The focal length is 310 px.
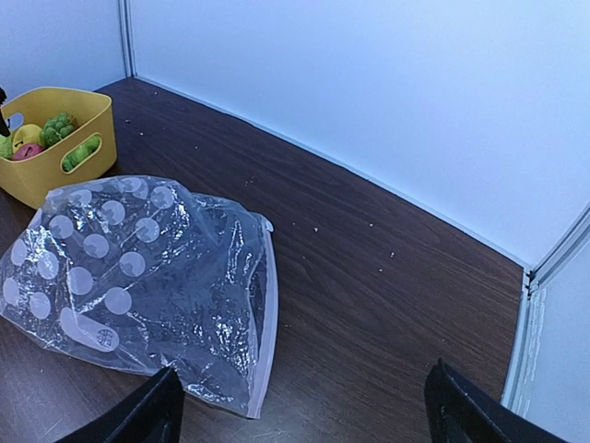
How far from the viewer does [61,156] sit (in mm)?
349

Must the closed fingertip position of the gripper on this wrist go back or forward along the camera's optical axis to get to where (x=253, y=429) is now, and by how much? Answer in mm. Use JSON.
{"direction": "forward", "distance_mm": 154}

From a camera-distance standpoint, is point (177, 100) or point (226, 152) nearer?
point (226, 152)

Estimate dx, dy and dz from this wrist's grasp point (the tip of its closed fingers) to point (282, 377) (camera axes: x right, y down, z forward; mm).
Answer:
(-19, 104, 196)

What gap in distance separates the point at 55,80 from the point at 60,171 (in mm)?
529

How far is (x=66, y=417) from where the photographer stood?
20.9 cm

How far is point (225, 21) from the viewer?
54.8 centimetres

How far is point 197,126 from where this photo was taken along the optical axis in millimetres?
601

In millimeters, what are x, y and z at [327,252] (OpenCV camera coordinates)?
(37, 43, 412)

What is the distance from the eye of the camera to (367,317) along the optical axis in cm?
34.9

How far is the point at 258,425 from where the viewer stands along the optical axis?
0.249m

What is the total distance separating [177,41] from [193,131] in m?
0.288

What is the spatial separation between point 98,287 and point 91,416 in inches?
5.38

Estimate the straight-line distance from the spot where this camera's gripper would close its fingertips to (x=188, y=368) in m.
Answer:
0.209

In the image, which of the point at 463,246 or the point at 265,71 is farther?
the point at 265,71

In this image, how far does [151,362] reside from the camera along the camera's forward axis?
242mm

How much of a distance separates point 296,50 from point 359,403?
1.786 ft

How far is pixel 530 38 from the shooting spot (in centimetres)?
28.8

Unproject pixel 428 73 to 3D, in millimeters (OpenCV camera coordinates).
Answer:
(191, -217, 404)

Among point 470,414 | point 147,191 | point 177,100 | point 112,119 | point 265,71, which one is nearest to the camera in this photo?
point 470,414

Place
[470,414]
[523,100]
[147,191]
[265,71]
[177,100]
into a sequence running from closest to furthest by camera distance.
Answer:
[470,414], [147,191], [523,100], [265,71], [177,100]

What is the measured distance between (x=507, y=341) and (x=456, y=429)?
1.195 feet

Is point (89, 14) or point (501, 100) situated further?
point (89, 14)

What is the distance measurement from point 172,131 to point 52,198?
14.35 inches

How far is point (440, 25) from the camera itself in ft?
1.161

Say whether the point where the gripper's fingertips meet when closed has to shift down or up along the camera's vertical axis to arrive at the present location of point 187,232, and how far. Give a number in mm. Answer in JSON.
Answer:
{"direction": "up", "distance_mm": 41}

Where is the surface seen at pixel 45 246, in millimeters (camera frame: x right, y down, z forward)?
(-238, 26, 225)
